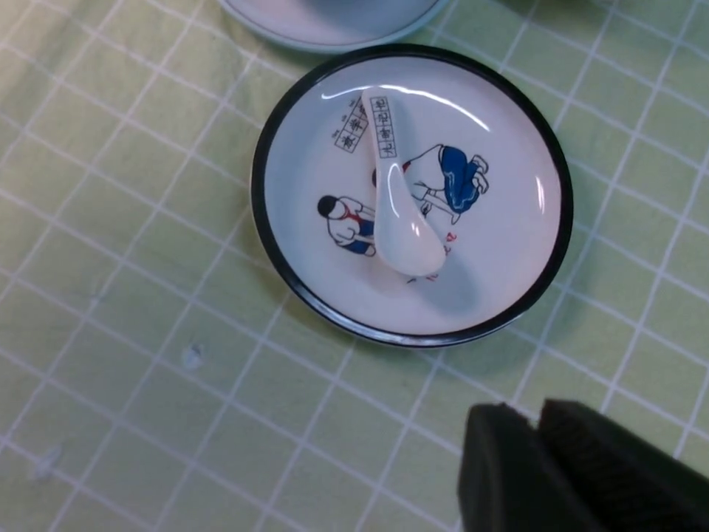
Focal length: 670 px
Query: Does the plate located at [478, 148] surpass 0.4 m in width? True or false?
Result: false
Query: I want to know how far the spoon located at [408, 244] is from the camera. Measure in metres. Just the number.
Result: 0.383
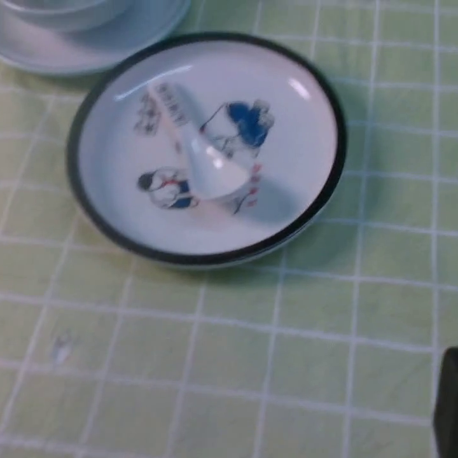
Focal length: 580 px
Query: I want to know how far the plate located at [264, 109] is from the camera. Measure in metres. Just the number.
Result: 0.417
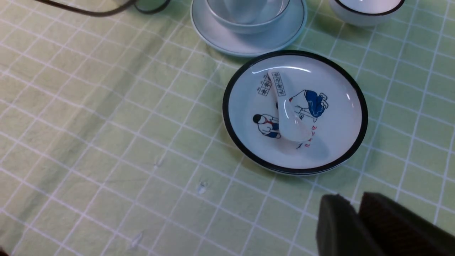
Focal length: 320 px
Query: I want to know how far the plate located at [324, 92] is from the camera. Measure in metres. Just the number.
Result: 0.454
